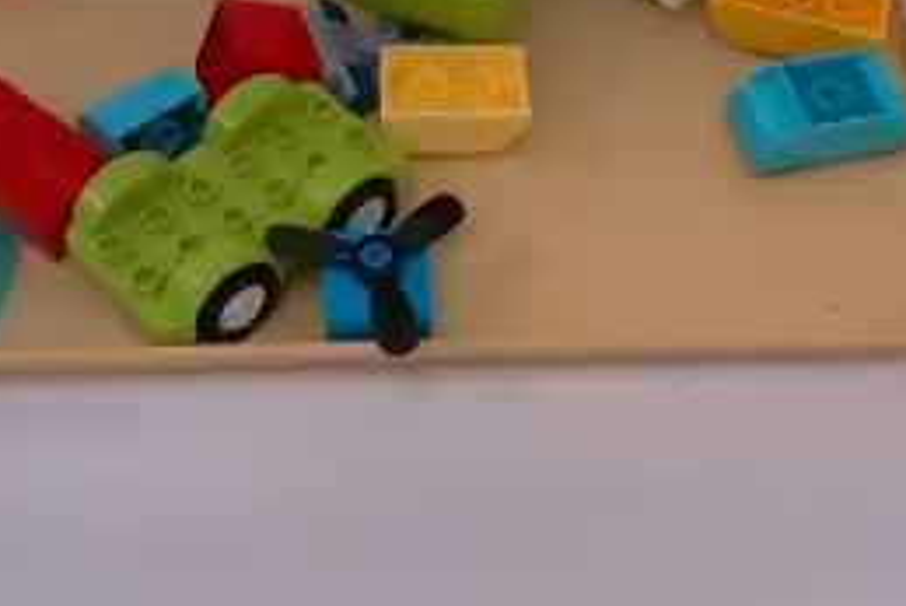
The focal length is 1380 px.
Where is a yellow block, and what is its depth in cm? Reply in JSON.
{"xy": [453, 99], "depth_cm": 45.3}
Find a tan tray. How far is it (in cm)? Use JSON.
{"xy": [624, 239], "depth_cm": 45.5}
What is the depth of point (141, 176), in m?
0.41
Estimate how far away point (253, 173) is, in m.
0.42
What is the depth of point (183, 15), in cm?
49.1
